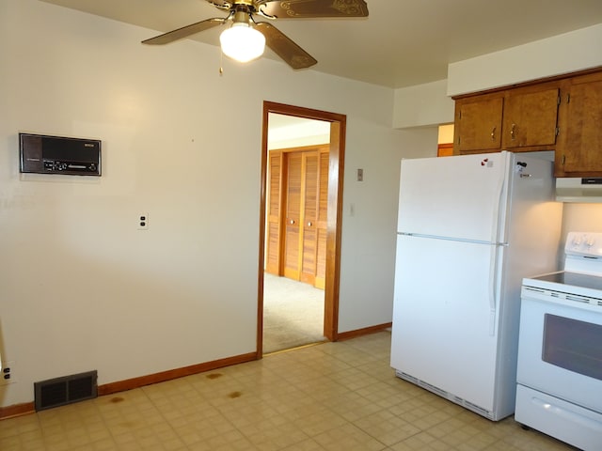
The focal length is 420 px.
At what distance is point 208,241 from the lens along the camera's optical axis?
10.6 feet

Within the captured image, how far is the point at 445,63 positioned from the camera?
133 inches

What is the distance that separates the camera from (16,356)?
2541 mm

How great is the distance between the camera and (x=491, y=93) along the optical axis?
3.16 meters

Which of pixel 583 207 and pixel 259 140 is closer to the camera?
pixel 583 207

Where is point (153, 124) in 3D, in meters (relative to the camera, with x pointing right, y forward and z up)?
(-1.02, 2.93, 0.70)

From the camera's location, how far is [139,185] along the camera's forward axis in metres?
2.89

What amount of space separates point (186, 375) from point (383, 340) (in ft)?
6.26

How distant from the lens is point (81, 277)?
2721mm

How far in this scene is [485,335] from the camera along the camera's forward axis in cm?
262

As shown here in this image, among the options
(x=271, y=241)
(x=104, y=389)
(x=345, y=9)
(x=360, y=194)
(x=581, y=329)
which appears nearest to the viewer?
(x=345, y=9)

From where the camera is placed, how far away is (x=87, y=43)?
104 inches

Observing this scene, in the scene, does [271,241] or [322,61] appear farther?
[271,241]

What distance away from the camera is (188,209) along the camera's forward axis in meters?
3.11

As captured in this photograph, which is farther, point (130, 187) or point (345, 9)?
point (130, 187)

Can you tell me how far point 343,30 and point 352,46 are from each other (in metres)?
0.33

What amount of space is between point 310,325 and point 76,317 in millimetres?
2359

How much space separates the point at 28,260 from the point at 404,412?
253cm

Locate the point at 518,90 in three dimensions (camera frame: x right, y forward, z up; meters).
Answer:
(1.55, 3.00, 0.96)

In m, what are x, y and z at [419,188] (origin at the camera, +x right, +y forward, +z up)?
(0.85, 3.02, 0.27)

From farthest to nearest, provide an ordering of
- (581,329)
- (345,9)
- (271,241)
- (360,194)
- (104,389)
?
(271,241)
(360,194)
(104,389)
(581,329)
(345,9)

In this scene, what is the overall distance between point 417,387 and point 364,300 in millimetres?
1248

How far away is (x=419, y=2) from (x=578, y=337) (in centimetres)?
205
